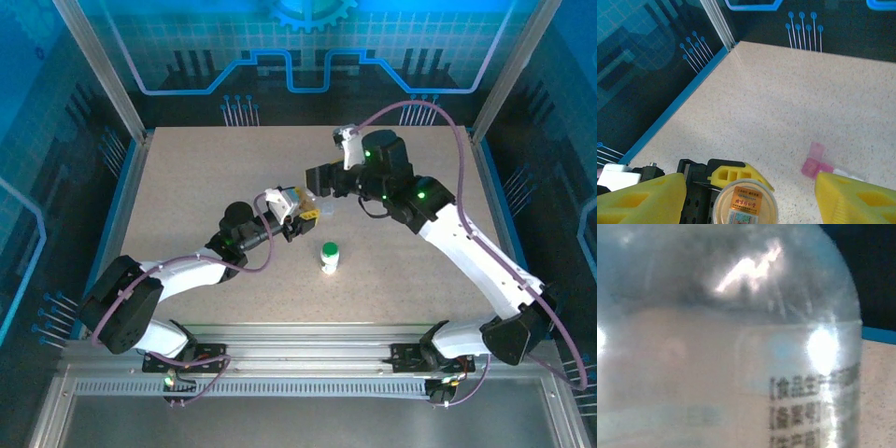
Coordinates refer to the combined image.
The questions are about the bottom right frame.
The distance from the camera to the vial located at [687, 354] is 5 centimeters.
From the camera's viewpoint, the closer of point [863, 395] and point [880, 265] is point [863, 395].
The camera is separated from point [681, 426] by 5 centimeters.
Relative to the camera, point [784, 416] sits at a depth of 5 centimeters.
